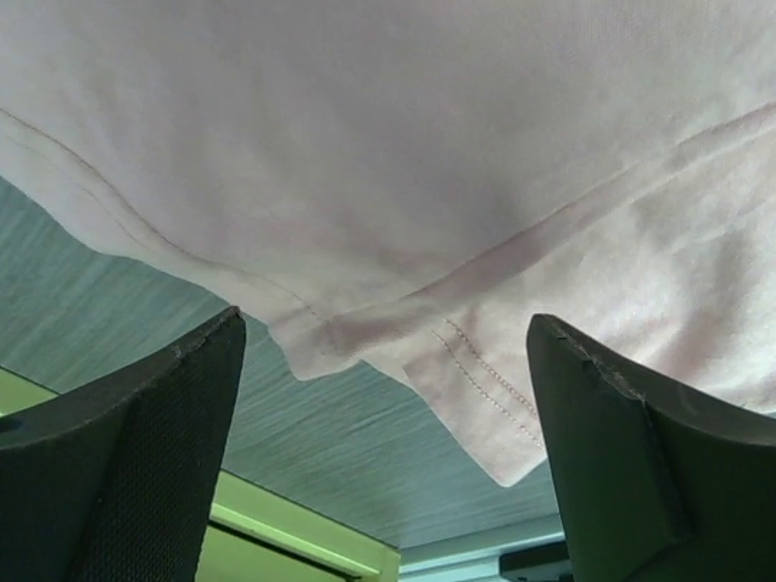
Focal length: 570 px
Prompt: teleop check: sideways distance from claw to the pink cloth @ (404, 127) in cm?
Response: 0.4 right

